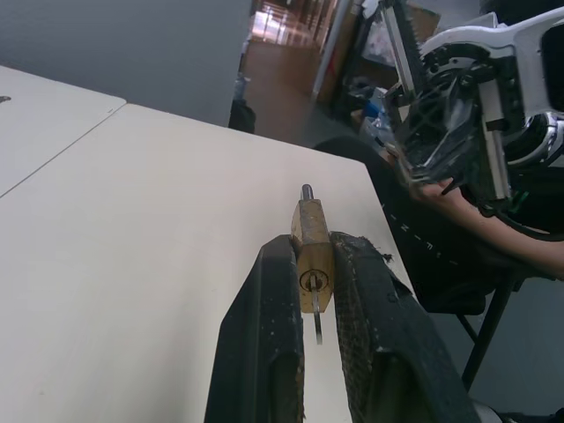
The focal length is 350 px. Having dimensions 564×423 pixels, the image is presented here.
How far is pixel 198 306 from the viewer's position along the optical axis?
0.252m

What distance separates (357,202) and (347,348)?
42.9 centimetres

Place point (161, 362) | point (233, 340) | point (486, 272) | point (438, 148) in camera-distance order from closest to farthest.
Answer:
point (233, 340)
point (438, 148)
point (161, 362)
point (486, 272)

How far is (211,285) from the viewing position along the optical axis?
27.1 cm

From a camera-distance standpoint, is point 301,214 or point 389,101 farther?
point 389,101

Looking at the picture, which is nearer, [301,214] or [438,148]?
[301,214]

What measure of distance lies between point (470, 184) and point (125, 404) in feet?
0.719

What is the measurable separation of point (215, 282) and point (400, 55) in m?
0.202

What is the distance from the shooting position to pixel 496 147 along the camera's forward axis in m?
0.163

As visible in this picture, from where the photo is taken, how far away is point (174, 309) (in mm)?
244

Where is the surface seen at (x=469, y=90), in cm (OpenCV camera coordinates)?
(8.7, -5.7, 16.0)

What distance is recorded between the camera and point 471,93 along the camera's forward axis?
0.160 meters

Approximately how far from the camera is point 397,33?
0.535 ft

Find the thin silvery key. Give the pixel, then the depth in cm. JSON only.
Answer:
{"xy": [315, 315], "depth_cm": 9.6}

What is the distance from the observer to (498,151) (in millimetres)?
164

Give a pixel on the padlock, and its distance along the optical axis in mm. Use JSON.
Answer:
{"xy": [310, 248], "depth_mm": 93}

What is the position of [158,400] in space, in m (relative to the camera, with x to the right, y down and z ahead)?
(-0.069, 0.105, 0.192)

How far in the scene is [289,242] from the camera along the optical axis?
9.3cm
